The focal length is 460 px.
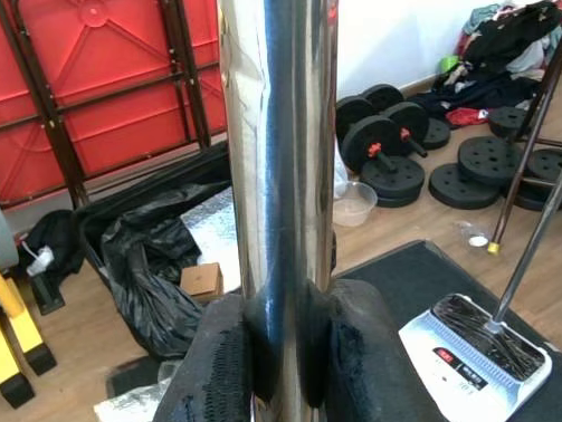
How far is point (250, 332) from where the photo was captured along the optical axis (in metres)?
0.09

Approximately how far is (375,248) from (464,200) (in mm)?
318

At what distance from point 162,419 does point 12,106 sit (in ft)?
3.88

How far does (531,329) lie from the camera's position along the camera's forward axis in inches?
40.05

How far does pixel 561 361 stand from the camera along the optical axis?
3.116ft

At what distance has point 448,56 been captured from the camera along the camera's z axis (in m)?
1.85

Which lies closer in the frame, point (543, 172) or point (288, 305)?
point (288, 305)

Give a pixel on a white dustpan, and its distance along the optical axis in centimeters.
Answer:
(474, 361), 92.1 centimeters

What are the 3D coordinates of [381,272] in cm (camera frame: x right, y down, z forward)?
(25.7, 15.8, 116.0)

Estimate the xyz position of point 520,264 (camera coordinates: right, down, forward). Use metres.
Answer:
(0.453, 0.101, 0.872)

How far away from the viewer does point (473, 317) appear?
3.160 ft

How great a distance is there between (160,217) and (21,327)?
1.399 ft

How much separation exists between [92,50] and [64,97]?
13.2 cm

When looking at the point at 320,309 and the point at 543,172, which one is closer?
the point at 320,309

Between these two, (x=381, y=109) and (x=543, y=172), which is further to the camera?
(x=381, y=109)

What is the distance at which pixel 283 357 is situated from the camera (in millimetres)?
84

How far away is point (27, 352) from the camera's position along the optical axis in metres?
0.98

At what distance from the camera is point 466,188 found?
1.37m
